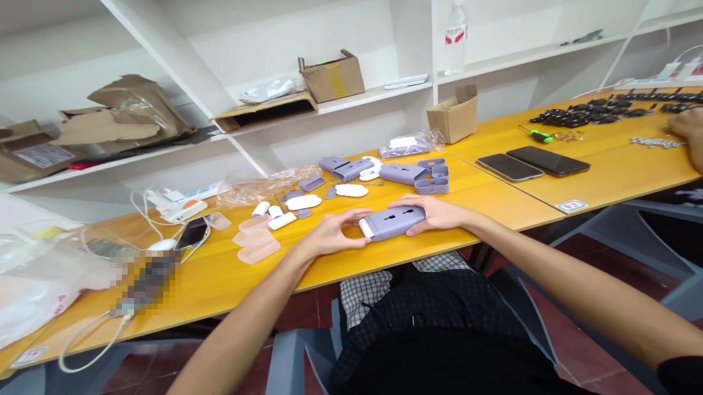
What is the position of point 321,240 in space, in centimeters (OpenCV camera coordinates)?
(-5.3, 10.2, 36.7)

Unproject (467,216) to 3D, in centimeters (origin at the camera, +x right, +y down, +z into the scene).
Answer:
(19.5, 4.3, 32.4)

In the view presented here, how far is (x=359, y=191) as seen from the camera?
21.78 inches

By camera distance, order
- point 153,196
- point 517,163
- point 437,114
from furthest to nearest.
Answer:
point 153,196
point 437,114
point 517,163

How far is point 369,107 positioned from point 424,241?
89.5 centimetres

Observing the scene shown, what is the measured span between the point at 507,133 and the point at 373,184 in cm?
52.8

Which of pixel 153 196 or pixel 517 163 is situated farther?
pixel 153 196

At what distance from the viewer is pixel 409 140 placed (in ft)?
2.229

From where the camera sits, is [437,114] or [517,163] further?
[437,114]

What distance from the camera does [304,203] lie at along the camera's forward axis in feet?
1.880

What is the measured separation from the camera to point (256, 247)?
0.446 meters

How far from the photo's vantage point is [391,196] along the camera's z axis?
52.3 cm

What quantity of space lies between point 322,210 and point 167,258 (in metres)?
0.376

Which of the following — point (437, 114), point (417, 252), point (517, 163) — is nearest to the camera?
point (417, 252)

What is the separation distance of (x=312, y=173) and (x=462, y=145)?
0.519m

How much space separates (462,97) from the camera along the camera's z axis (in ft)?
2.169

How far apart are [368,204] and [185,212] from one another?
1.971 ft

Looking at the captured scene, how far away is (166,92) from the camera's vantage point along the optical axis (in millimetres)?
722

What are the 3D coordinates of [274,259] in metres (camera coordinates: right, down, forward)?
(-0.161, 0.174, 0.445)

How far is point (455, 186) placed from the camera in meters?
0.474

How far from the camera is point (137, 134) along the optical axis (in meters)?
0.662

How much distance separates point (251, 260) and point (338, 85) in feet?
2.699
